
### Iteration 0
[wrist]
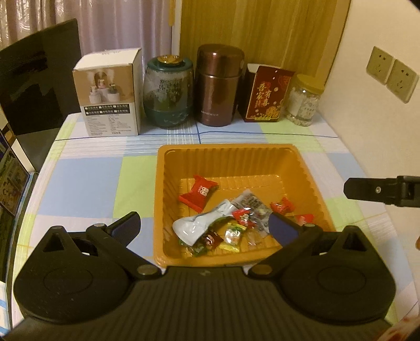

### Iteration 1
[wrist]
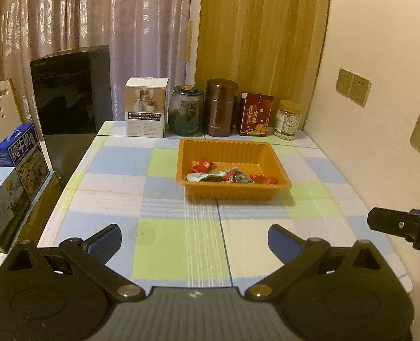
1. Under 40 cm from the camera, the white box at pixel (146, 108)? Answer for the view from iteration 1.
no
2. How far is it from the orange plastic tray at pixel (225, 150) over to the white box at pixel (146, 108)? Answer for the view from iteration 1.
roughly 28.4 cm
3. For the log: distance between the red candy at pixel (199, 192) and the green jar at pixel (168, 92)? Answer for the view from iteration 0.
roughly 22.4 cm
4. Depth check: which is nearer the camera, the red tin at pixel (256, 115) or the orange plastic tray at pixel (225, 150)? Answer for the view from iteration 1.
the orange plastic tray
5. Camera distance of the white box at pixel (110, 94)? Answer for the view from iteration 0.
roughly 35.3 cm
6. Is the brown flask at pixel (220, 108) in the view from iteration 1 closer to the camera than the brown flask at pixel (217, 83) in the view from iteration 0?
no
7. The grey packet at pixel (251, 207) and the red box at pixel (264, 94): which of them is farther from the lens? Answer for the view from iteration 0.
the red box
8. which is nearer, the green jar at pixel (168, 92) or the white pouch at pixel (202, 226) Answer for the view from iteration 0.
the white pouch
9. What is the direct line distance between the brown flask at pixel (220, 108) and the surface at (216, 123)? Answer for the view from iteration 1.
roughly 5.8 cm
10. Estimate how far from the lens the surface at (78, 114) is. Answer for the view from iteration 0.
roughly 48.4 cm
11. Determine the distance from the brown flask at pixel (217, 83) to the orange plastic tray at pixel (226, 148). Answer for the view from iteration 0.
roughly 16.6 cm
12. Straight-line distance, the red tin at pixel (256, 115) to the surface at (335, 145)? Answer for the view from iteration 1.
roughly 31.9 cm
